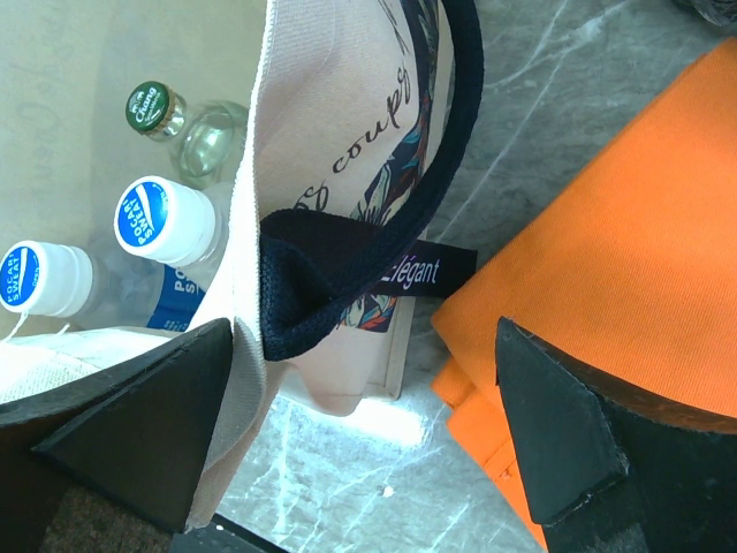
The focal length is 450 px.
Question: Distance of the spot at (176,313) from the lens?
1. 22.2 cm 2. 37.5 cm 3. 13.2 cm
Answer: 1

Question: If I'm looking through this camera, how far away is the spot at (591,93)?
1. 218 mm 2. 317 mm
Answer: 2

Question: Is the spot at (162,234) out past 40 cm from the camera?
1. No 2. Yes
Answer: 1

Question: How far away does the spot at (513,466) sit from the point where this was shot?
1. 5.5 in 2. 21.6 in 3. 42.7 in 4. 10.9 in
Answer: 4

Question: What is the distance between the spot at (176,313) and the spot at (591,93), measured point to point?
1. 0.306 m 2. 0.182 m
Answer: 1

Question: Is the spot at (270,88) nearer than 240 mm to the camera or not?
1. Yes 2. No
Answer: 1

